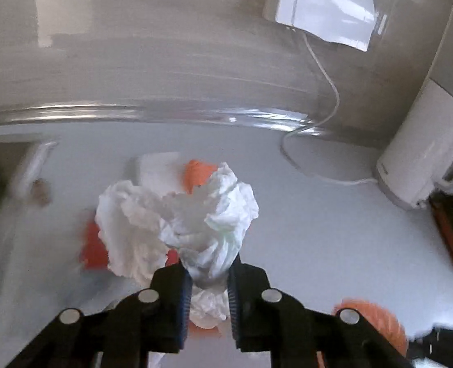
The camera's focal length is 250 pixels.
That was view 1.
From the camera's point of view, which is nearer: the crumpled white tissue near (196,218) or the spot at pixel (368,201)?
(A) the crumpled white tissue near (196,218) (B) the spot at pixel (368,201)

A

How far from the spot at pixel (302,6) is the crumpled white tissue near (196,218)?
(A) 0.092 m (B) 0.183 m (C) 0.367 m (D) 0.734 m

C

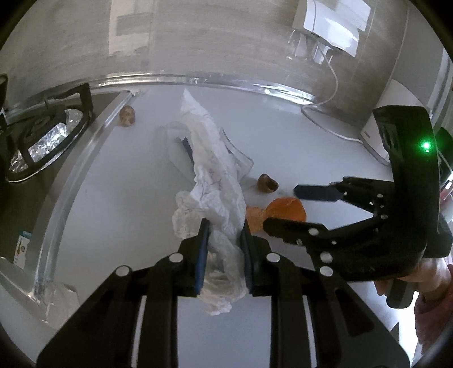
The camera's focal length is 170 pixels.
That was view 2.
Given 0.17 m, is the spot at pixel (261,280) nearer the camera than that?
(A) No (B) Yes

B

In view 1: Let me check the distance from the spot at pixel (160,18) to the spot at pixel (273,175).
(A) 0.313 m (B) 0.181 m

A

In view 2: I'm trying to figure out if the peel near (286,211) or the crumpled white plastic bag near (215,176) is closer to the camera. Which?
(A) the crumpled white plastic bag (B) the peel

A

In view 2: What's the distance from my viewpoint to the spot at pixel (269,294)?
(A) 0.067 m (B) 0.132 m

A

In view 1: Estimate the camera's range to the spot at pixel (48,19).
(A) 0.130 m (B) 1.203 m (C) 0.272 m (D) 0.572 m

C

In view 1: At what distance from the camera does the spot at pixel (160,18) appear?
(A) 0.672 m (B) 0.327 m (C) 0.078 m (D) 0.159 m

B

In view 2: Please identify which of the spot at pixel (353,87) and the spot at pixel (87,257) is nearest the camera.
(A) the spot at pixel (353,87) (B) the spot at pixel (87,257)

B

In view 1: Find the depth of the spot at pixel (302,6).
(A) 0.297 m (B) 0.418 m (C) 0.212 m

A

